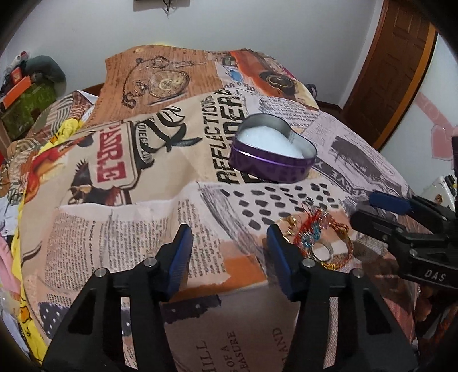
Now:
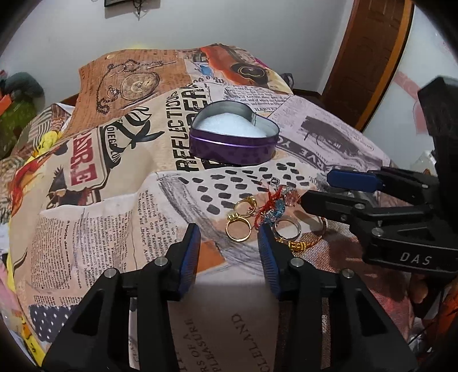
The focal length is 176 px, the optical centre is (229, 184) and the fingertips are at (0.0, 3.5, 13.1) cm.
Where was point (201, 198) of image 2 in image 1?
[242, 212]
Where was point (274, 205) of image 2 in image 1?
[311, 226]
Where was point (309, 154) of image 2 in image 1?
[339, 176]
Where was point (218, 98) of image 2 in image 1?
[254, 109]
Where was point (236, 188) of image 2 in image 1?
[276, 206]
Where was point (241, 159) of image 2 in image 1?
[279, 176]
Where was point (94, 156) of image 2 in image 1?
[124, 154]
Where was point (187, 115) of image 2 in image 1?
[223, 123]
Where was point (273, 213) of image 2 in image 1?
[311, 235]
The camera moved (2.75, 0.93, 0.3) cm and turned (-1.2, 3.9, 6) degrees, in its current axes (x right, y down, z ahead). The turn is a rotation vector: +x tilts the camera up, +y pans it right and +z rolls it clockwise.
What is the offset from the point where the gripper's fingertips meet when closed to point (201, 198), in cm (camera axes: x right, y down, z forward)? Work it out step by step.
Match in image 1: (242, 212)
Lens distortion: small
With the camera's turn undone = (242, 212) rotated by (1.2, -3.9, -6) degrees = (233, 207)
Shift in x = 233 - 201 = 32 px
Pixels from centre = 233 - 229 = 4 px
Depth = (focal length * move right - pixels from centre * move ahead) / shift = (176 * 2.75 - 4 * 0.3) / 32 = (484 - 1.2) / 32 = 482.8 / 32 = 15.1 cm
Right of the camera = (x - centre x) * depth / focal length = (201 - 229) * 15.1 / 176 = -2.4 cm
Down from the camera = (y - centre y) * depth / focal length = (198 - 184) * 15.1 / 176 = 1.2 cm
From the fingertips = (right, down, depth) - fingertips = (-2.4, 1.2, 15.1) - (0.0, 3.5, 13.1) = (-2.4, -2.3, 2.0) cm
Between the fingers? no
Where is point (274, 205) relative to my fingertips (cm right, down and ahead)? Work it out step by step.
Match in image 1: (311, 226)
Lens distortion: too large to triangulate
Depth: about 14.7 cm
Right of the camera = (x - centre x) * depth / focal length = (274 - 229) * 14.7 / 176 = 3.8 cm
Down from the camera = (y - centre y) * depth / focal length = (205 - 184) * 14.7 / 176 = 1.8 cm
From the fingertips = (right, down, depth) - fingertips = (3.8, 1.8, 14.7) - (0.0, 3.5, 13.1) = (3.8, -1.7, 1.6) cm
Between the fingers? no
